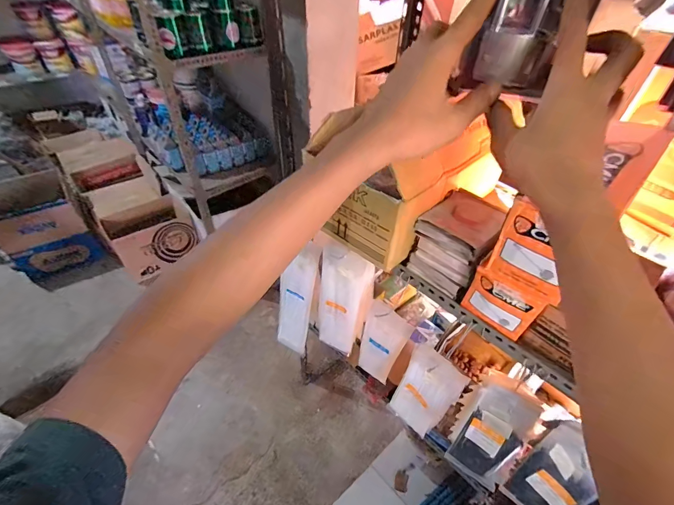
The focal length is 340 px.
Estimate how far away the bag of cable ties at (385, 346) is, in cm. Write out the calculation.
Opposite edges: (395, 311), (363, 370)
True span ≈ 15.9 cm
Span in the image = sqrt((395 - 363)^2 + (370 - 311)^2) = 67 px
Distance = focal length * true span / span in the image = 340 * 15.9 / 67 = 80.7 cm
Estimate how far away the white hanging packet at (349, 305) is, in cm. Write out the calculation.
Opposite edges: (350, 250), (340, 352)
True span ≈ 25.4 cm
Span in the image = sqrt((350 - 340)^2 + (352 - 250)^2) = 102 px
Distance = focal length * true span / span in the image = 340 * 25.4 / 102 = 84.7 cm
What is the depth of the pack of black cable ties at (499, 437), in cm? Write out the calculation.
Opposite edges: (515, 390), (465, 475)
True span ≈ 17.8 cm
Span in the image = sqrt((515 - 465)^2 + (475 - 390)^2) = 99 px
Distance = focal length * true span / span in the image = 340 * 17.8 / 99 = 61.1 cm
